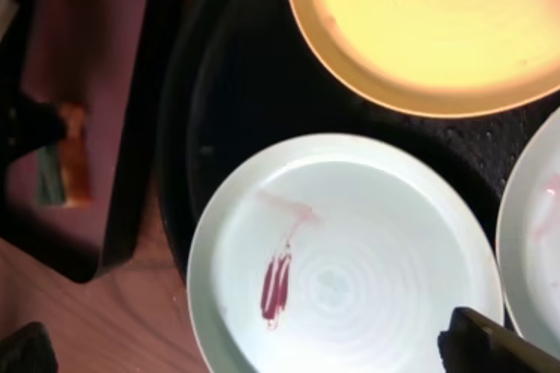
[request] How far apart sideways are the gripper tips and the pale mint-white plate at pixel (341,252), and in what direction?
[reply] 63 mm to the right.
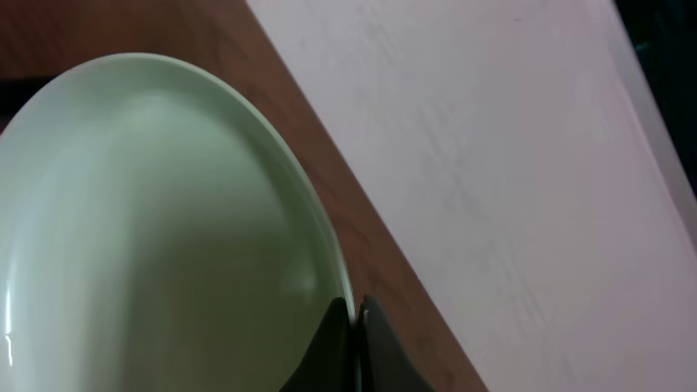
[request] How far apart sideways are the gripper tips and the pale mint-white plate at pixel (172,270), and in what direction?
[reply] 63 mm to the left.
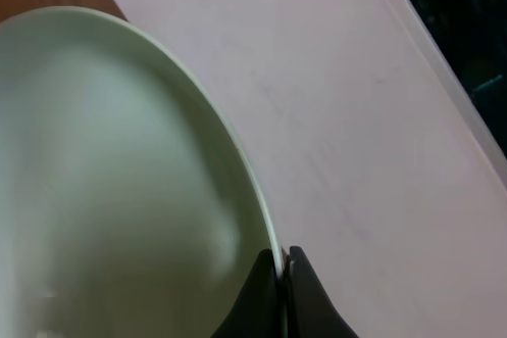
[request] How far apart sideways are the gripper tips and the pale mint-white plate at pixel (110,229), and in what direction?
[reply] 62 mm to the left.
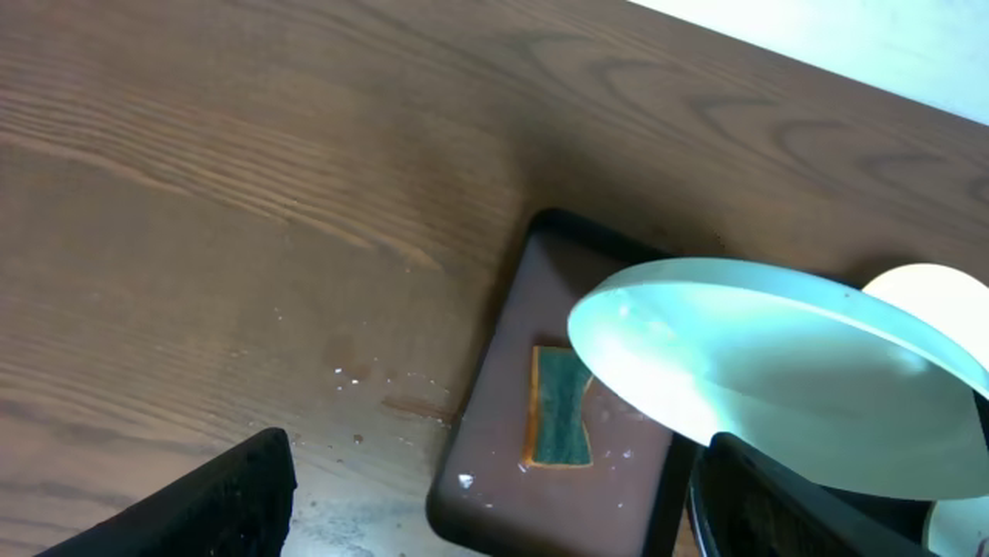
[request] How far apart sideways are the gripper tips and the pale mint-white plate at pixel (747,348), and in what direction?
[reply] 120 mm to the right.
